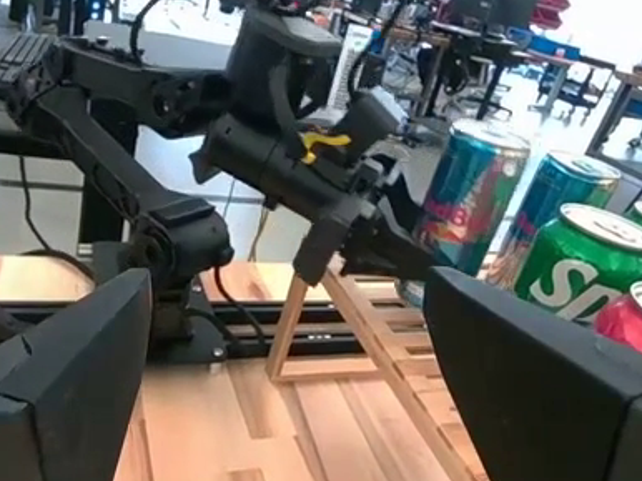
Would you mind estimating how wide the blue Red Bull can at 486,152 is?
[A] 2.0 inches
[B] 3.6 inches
[A]
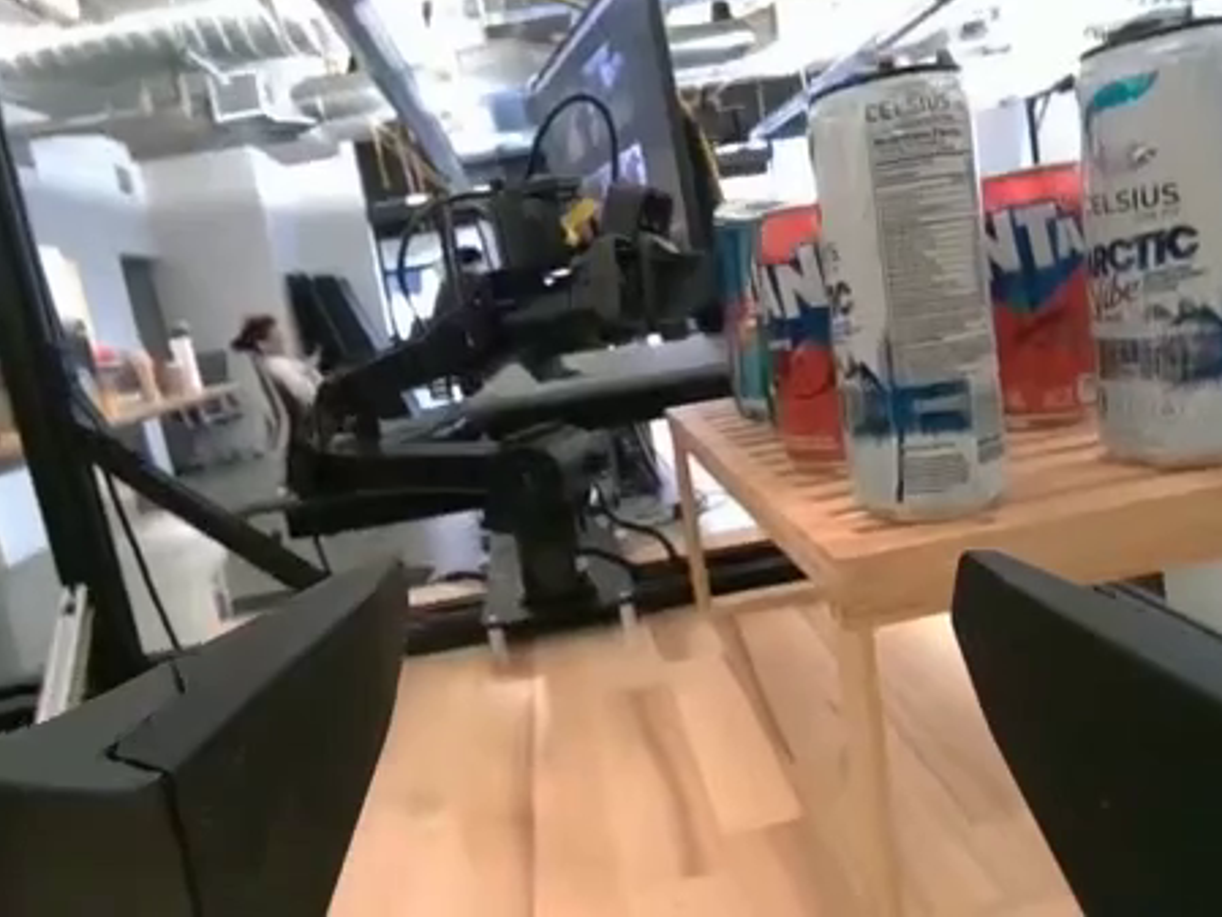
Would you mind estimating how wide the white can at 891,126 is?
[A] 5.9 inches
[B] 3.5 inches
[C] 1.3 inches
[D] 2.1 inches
[D]
